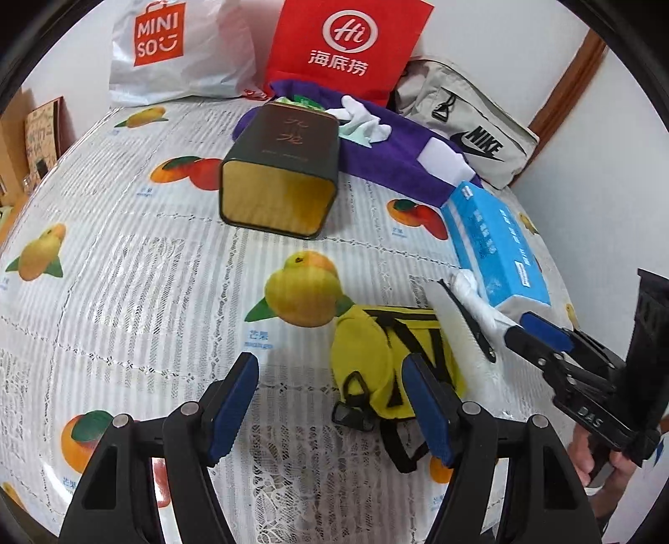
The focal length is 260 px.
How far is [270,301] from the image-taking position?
0.166 meters

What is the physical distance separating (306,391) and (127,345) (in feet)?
0.378

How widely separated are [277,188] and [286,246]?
4.9 cm

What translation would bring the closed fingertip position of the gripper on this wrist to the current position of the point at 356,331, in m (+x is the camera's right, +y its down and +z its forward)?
(0.015, -0.012, 0.014)

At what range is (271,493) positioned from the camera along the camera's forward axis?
106 millimetres

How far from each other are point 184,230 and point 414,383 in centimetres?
18.4

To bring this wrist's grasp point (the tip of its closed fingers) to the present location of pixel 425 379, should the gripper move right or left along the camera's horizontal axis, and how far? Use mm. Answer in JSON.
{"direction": "right", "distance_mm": 37}

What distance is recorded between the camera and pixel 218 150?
0.751 ft

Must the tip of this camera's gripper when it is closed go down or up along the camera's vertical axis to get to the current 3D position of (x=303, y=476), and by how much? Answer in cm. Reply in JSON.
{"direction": "down", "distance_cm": 6.9}

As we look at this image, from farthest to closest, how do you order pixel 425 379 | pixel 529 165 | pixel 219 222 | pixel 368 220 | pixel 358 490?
pixel 529 165, pixel 368 220, pixel 219 222, pixel 358 490, pixel 425 379

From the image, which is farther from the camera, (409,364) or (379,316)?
(379,316)

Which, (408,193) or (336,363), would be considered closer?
(336,363)

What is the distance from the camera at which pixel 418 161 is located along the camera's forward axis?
341 millimetres

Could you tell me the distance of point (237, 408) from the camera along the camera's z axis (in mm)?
86

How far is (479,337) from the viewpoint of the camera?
7.56 inches

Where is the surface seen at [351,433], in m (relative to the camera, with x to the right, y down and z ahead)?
(0.013, 0.086, 0.138)

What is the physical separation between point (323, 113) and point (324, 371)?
0.228m

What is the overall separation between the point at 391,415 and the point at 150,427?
116 millimetres

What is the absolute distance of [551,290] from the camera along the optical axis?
33.2cm

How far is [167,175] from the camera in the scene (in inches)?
7.53

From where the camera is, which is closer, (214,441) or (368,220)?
(214,441)

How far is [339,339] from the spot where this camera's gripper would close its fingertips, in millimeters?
19

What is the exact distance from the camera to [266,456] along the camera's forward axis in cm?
11.7

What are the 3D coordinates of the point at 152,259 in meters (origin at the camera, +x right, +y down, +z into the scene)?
(-0.128, -0.023, 0.151)

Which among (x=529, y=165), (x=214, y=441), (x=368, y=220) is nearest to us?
(x=214, y=441)

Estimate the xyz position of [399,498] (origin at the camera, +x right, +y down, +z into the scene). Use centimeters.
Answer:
(4.5, 13.5, 12.2)

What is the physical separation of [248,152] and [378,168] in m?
0.167
